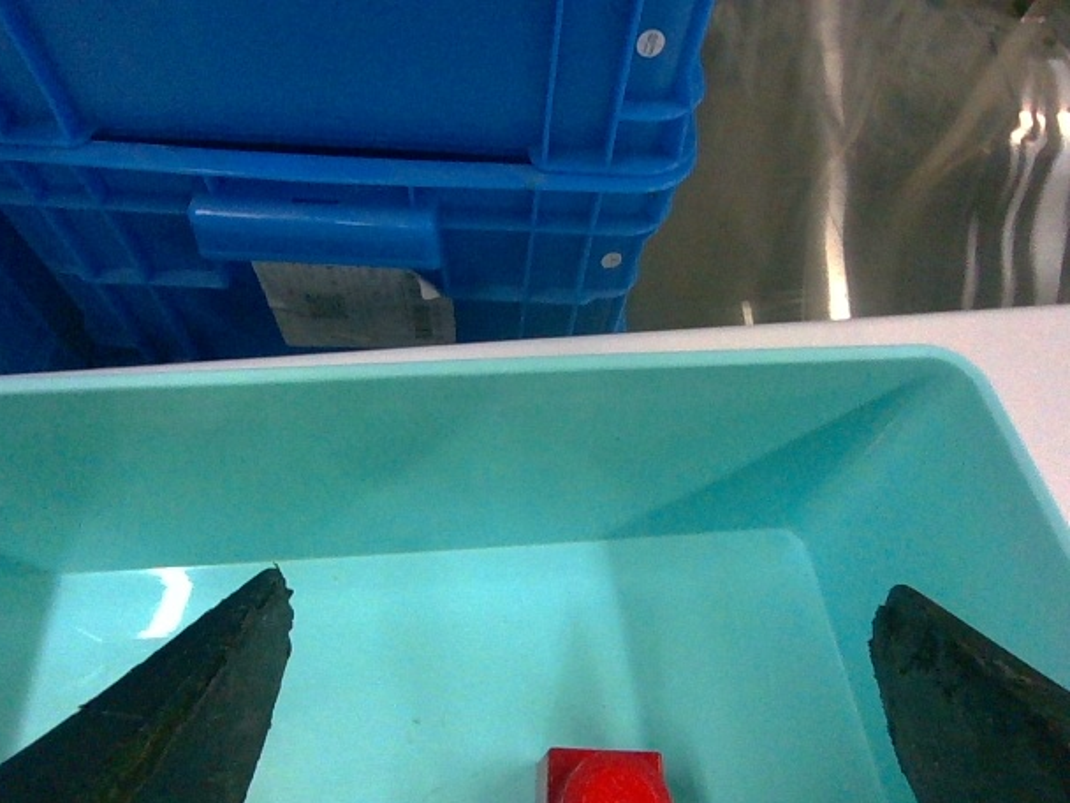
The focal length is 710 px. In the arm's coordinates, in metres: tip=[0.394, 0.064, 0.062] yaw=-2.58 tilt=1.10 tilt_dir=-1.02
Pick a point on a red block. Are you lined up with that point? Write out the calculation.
Red block: at (609, 798)
Going straight down, the gripper lands at: (532, 758)
Error right in the picture ≈ 0.015 m
Error up in the picture ≈ -0.017 m
Picture right, in the arm's axes = (cos(yaw), sin(yaw)) = (cos(-2.58), sin(-2.58)) = (-0.846, -0.533)
Picture up, in the arm's axes = (-sin(yaw), cos(yaw)) = (0.533, -0.846)
Move = error right × picture right + error up × picture up = 0.015 × (-0.846, -0.533) + (-0.017) × (0.533, -0.846) = (-0.022, 0.006) m
Goal = tip + move = (0.394, 0.064) + (-0.022, 0.006) = (0.372, 0.070) m
Distance to move = √((-0.022)² + 0.006²) = 0.023 m
Lined up (within 0.02 m)? 0.023 ≥ 0.02, so no
